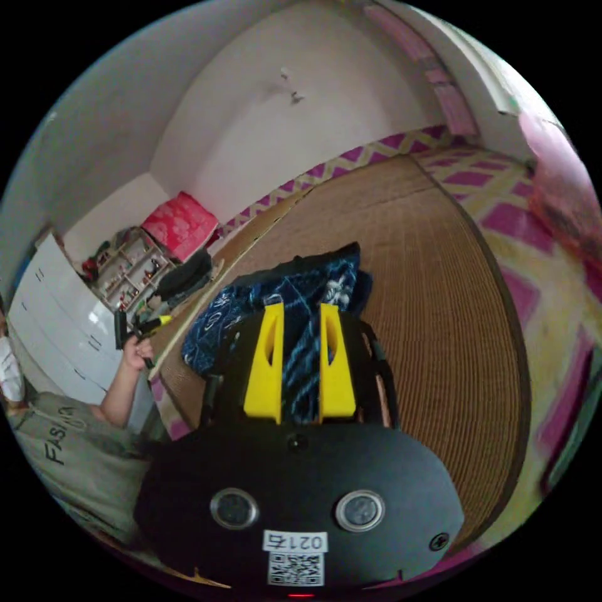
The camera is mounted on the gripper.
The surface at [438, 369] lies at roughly 19 centimetres from the camera.
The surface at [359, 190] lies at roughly 84 centimetres from the camera.
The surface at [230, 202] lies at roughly 250 centimetres from the camera.
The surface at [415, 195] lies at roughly 51 centimetres from the camera.
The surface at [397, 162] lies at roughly 103 centimetres from the camera.
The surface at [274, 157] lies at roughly 173 centimetres from the camera.
